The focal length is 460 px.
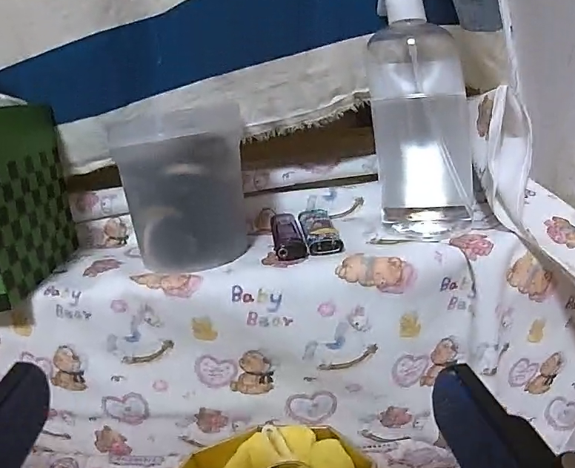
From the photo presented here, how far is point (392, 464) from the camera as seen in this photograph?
0.943 ft

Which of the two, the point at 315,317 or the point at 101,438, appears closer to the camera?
the point at 315,317

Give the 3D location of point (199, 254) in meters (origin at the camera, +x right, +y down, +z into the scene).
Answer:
(-0.057, 0.013, 0.291)

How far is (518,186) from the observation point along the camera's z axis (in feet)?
0.906

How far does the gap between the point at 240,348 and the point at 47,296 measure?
13.5cm

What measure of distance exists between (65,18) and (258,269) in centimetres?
25.1

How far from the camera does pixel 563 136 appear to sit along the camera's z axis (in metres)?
0.306

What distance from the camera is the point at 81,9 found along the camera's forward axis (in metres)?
0.302

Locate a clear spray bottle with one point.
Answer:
(422, 119)

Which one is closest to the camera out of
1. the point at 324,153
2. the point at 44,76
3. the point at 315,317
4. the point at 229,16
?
the point at 315,317

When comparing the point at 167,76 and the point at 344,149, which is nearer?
the point at 167,76

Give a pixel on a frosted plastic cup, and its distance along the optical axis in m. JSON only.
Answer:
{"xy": [183, 186], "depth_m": 0.277}

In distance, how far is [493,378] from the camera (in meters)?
0.275

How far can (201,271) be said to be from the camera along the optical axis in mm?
291

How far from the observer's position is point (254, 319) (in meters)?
0.274

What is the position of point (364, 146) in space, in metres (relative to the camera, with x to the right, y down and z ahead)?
(0.069, -0.077, 0.396)

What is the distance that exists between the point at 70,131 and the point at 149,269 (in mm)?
148

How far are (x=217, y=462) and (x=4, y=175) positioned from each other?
0.238 m

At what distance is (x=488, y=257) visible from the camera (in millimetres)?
268
